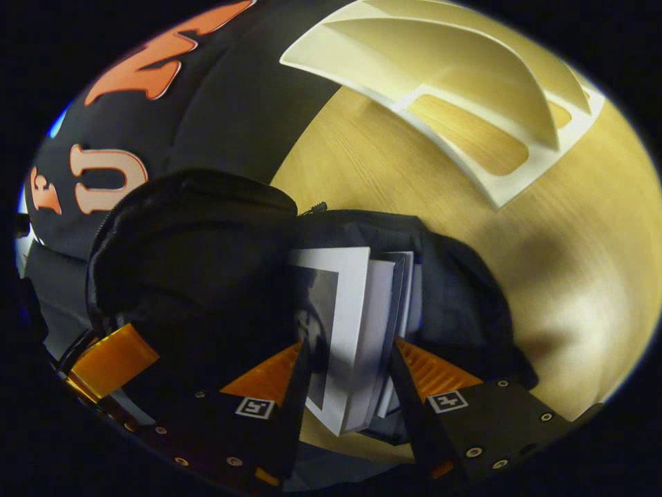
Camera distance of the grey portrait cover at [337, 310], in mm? 127 mm.
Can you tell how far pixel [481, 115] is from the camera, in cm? Roughly 13 cm.
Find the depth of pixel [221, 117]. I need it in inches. It's roughly 15 in from the lens.
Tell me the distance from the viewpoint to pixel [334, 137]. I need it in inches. Looks like 14 in.
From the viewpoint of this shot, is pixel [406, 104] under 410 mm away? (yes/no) Yes
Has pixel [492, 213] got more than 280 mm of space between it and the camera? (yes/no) No
